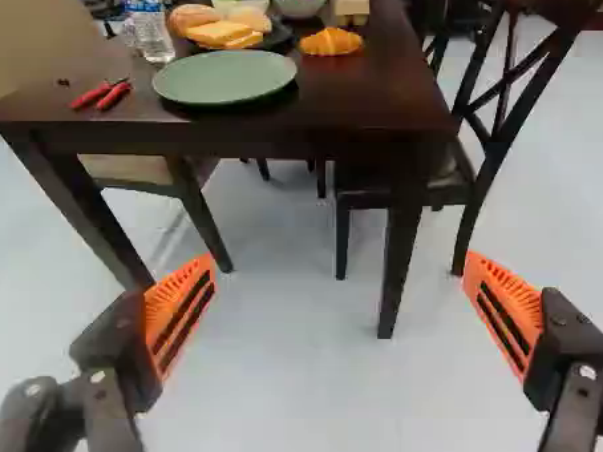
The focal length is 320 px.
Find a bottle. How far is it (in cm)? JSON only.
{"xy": [145, 13], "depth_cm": 59.2}
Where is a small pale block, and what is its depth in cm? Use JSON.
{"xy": [352, 5], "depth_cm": 83.5}
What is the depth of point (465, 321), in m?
0.945
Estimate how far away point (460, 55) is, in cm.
282.5
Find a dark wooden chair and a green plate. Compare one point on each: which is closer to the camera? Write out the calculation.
Dark wooden chair: at (508, 77), depth: about 80.1 cm
Green plate: at (225, 77), depth: about 59.1 cm
Depths: 59.1 < 80.1
Closer to the camera: green plate
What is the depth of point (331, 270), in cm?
108.3
